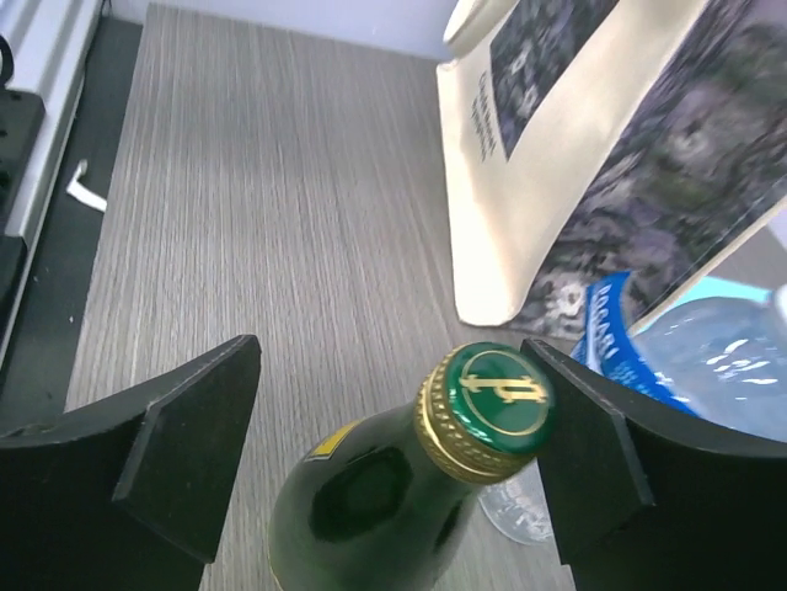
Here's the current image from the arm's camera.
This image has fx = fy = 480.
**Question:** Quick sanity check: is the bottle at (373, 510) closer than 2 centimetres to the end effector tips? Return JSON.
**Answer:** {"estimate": false}

